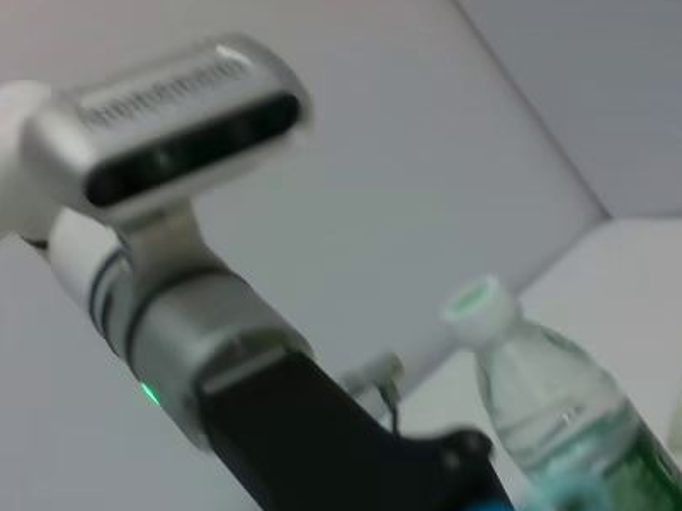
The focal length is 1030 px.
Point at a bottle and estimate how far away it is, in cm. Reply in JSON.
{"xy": [563, 414], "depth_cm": 46.1}
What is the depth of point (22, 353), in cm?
84.3
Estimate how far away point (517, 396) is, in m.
0.46
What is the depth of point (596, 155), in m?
0.88
